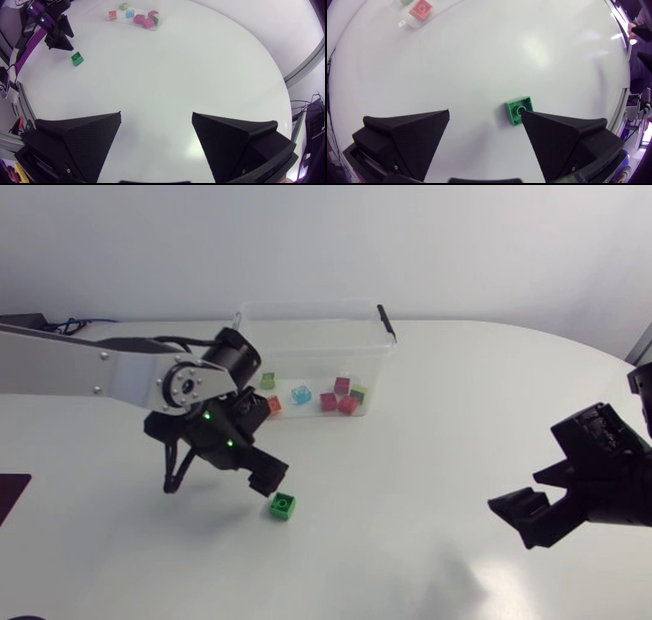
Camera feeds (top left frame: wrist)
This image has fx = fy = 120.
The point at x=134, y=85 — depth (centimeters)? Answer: About 27.3 cm
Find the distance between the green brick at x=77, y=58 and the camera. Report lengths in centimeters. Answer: About 28.2 cm
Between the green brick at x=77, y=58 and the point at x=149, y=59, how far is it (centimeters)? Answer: About 22.4 cm
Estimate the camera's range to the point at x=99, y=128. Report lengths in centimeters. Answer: About 6.6 cm
